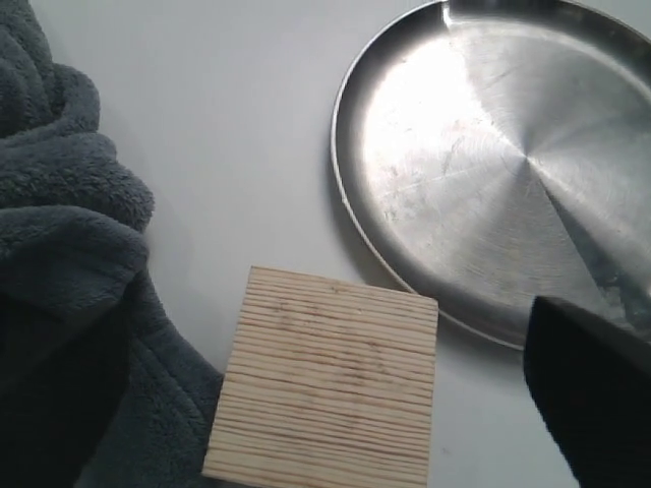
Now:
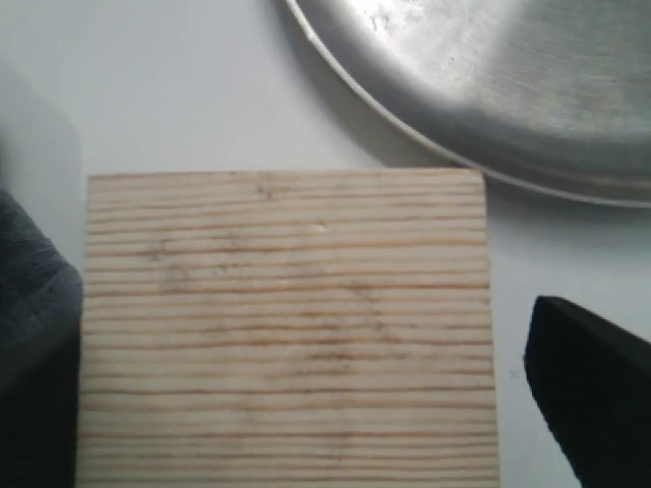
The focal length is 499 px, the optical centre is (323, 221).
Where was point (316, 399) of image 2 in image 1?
[344, 396]
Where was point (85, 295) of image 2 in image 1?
[239, 323]
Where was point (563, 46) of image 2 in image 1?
[493, 251]
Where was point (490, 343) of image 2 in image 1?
[432, 383]
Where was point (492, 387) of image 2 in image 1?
[431, 406]
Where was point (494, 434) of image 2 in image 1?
[429, 429]
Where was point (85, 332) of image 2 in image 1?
[235, 341]
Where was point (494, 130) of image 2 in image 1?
[449, 291]
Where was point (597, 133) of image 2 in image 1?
[509, 305]
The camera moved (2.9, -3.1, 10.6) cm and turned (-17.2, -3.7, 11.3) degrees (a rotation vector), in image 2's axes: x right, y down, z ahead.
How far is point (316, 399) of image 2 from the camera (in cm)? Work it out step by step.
Match in image 1: (344, 396)
Lens distortion: small
Corrected for the turn = (344, 396) rotated by (17.2, 3.7, -11.3) degrees = (392, 231)
Shift in y = 231 − 399 = -168 px
Pixels from centre = 231 − 221 = 10 px
Depth = (focal length × move down − pixels from centre × move ahead) / shift = (499 × (-3.1) − 10 × 10.6) / (-168) = (-1546.9 − 106) / (-168) = -1652.9 / (-168) = 9.8 cm
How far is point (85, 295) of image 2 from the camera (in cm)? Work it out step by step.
Match in image 1: (239, 323)
Lens distortion: small
Corrected for the turn = (239, 323) rotated by (17.2, 3.7, -11.3) degrees = (280, 183)
Shift in x = 280 − 85 = 195 px
Pixels from centre = 280 − 323 = -43 px
Depth = (focal length × move right − pixels from centre × move ahead) / shift = (499 × 2.9 − (-43) × 10.6) / 195 = (1447.1 − (-455.8)) / 195 = 1902.9 / 195 = 9.8 cm
